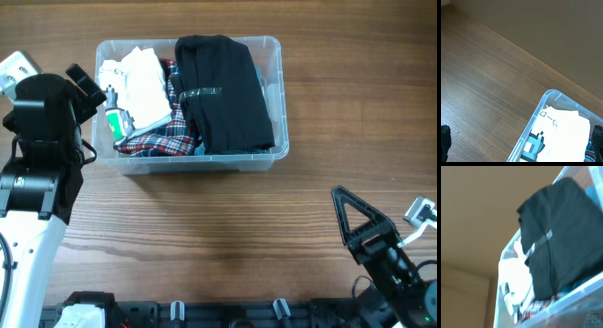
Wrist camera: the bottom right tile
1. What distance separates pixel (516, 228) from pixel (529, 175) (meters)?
0.258 m.
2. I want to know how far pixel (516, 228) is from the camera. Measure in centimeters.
90.5 cm.
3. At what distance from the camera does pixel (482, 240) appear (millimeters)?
957 mm.
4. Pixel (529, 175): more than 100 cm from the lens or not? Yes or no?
No.
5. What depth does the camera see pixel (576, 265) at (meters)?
0.321 m.
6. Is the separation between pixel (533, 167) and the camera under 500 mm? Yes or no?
No.
